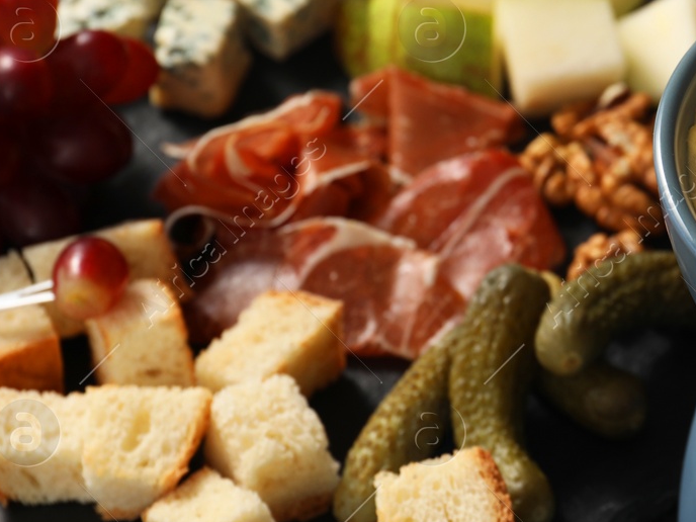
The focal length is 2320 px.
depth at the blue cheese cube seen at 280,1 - 59.5 cm
